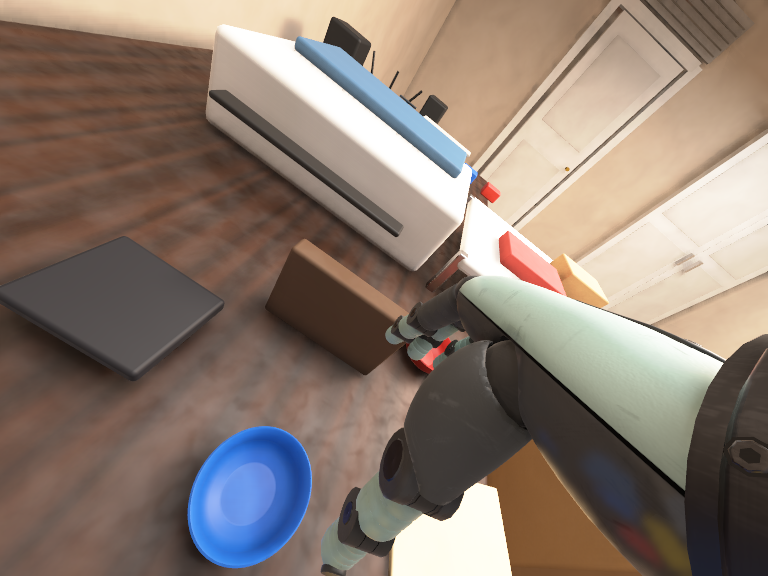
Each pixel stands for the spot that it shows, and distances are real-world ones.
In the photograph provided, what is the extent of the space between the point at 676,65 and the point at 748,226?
1846 mm

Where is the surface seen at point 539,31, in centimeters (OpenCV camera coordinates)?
(148.1, -244.3, 263.4)

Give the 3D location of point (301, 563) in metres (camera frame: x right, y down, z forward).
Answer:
(-0.077, 0.257, 0.258)

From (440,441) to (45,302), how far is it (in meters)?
0.344

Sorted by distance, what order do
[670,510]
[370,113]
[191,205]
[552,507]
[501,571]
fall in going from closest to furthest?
[670,510] → [501,571] → [191,205] → [370,113] → [552,507]

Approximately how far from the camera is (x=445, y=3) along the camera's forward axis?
246.9 centimetres

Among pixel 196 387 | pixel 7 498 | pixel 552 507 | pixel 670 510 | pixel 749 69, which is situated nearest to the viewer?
pixel 670 510

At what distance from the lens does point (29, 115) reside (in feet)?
1.255

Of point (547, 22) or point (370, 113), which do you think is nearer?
point (370, 113)

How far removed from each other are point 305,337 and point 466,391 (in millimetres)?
360

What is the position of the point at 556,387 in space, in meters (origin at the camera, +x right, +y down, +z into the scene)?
(0.034, 0.020, 0.054)

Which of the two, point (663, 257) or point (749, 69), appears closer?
point (749, 69)

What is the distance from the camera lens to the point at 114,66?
537 mm

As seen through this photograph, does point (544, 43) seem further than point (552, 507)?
Yes

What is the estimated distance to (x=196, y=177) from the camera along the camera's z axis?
0.477 meters

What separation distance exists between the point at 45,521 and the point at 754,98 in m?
4.628

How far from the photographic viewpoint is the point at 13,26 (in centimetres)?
46.3

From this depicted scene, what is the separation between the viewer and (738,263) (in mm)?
3058

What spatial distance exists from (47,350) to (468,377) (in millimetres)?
379

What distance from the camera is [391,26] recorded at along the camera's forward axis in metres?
1.815

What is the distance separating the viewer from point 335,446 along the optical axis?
0.335m

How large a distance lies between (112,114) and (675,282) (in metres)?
4.929

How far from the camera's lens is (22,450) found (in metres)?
0.213
